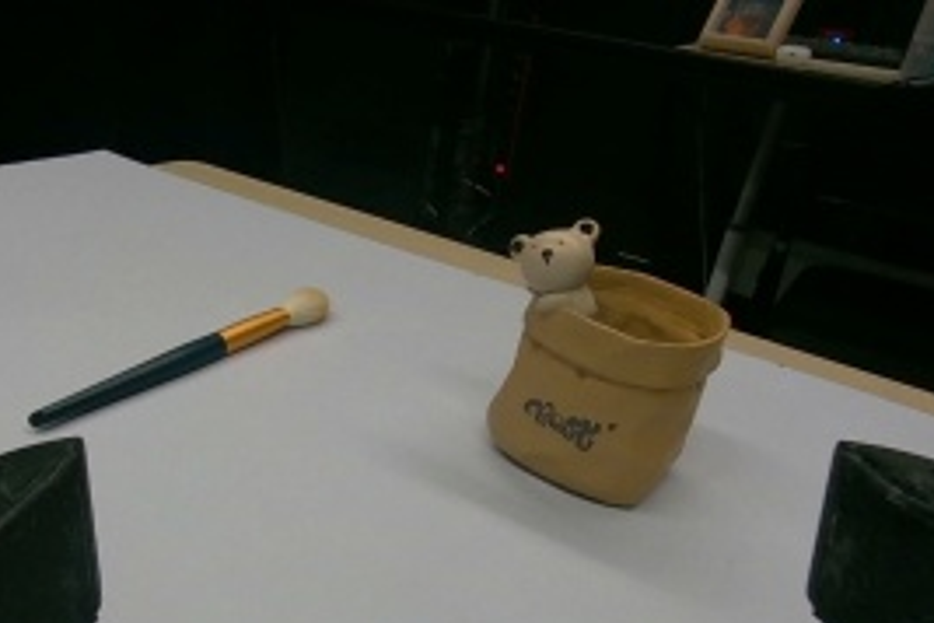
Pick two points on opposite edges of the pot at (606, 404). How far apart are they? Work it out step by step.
True size ≈ 9.8 cm
Edge pixels: (539, 478), (628, 273)
Apparent size = √((628 - 539)² + (478 - 273)²) = 223 px
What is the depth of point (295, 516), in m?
0.292
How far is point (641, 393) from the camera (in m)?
0.283
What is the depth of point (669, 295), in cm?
32.2
